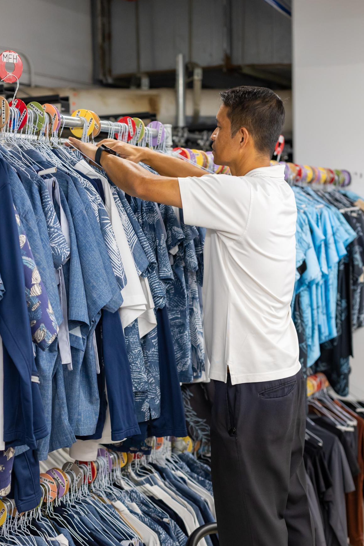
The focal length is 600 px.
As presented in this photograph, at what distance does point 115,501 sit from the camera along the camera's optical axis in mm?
2337

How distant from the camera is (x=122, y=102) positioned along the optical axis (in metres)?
5.65

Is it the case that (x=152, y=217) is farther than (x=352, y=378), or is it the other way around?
(x=352, y=378)

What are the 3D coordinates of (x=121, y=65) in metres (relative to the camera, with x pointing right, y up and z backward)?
(-0.65, 2.19, -6.32)

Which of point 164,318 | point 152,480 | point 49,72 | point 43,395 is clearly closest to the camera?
point 43,395

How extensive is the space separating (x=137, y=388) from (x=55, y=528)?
0.61 meters

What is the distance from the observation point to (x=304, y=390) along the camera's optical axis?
85.7 inches

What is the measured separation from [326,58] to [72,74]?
9.62ft

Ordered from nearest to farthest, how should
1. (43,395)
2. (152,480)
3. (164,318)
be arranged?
(43,395) → (164,318) → (152,480)

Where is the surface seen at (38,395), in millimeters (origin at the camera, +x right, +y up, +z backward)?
(-381, -325, -1582)

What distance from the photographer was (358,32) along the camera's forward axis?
3.84 meters

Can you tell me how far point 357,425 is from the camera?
3584mm

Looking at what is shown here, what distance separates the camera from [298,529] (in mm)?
2095

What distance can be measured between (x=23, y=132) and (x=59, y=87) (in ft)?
13.0

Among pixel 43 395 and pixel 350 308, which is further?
pixel 350 308

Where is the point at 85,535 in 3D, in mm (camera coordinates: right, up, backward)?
(-345, -937, -2122)

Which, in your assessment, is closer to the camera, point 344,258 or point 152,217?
point 152,217

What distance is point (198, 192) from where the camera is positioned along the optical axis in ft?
6.00

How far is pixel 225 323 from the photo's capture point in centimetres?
191

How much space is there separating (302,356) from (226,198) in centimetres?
133

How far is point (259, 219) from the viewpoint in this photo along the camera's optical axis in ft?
6.10

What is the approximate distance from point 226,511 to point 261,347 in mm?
525

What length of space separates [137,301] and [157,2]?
5046 millimetres
